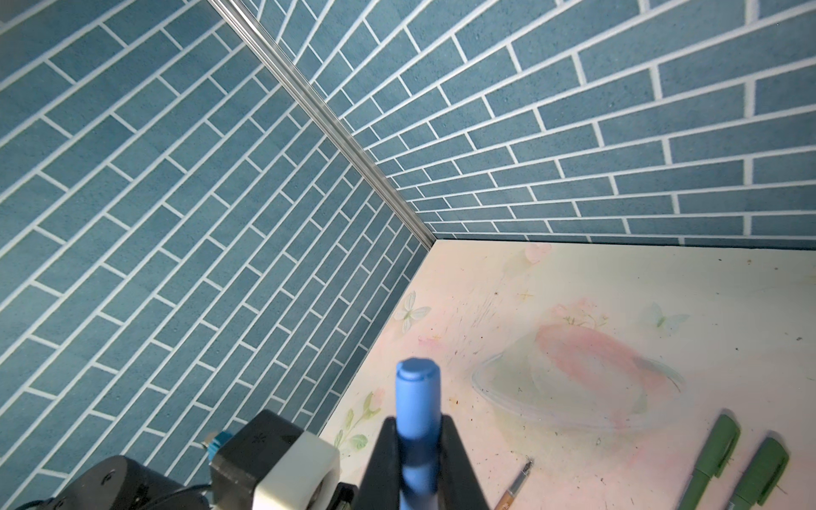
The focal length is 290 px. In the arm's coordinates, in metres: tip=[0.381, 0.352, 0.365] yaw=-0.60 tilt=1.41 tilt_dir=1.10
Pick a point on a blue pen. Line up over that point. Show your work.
Blue pen: at (417, 372)
Going straight down, the gripper lands: below the image
Gap right in the image ≈ 0.019 m
Gap up in the image ≈ 0.002 m
Image right, in the arm's axes = (cos(yaw), sin(yaw)) = (cos(-0.60), sin(-0.60)) = (0.825, -0.565)
Image up, in the arm's axes = (-sin(yaw), cos(yaw)) = (0.565, 0.825)
Move = gap right × image right + gap up × image up = 0.019 × (0.825, -0.565) + 0.002 × (0.565, 0.825) = (0.017, -0.009) m
Goal = tip + move = (0.381, 0.352) + (0.017, -0.009) = (0.398, 0.343) m
Length of the move = √(0.017² + (-0.009)²) = 0.019 m
Lined up already (within 0.02 m)? 0.019 < 0.02, so yes
